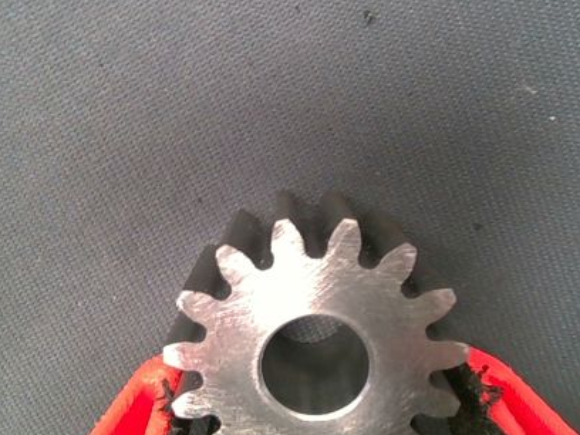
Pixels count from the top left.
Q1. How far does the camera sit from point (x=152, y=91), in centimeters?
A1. The camera is 9.0 centimeters from point (x=152, y=91).

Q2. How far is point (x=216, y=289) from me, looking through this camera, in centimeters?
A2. About 7.5 centimeters from the camera.

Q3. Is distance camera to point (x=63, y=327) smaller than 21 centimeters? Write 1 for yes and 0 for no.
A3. 1

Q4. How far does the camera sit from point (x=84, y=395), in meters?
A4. 0.100 meters or so.

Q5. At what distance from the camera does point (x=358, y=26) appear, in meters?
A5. It's roughly 0.089 meters from the lens.

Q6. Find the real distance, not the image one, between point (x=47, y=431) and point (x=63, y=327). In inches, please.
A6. Approximately 0.9 inches.

